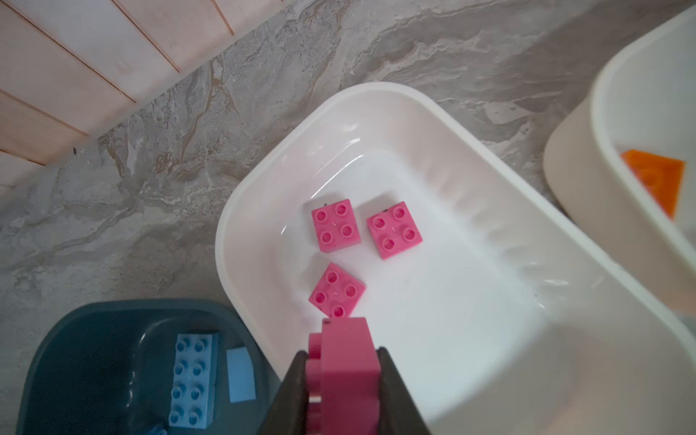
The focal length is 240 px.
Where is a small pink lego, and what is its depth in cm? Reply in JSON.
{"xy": [392, 227], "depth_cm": 18.0}
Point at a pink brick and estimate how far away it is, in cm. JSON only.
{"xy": [337, 293], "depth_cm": 17.8}
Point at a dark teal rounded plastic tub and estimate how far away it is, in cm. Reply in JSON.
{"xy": [98, 387], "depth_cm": 18.6}
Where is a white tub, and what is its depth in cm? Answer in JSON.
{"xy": [583, 142], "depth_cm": 13.9}
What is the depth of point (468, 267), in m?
0.186
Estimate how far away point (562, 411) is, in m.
0.155
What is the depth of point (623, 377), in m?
0.130
